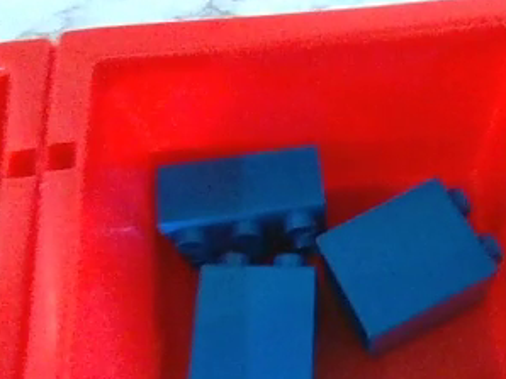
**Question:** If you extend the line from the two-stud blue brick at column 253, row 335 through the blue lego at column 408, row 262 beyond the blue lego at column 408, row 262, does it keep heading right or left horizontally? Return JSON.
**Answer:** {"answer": "right"}

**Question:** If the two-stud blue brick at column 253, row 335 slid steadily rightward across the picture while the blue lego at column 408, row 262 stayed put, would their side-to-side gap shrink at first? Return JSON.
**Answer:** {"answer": "yes"}

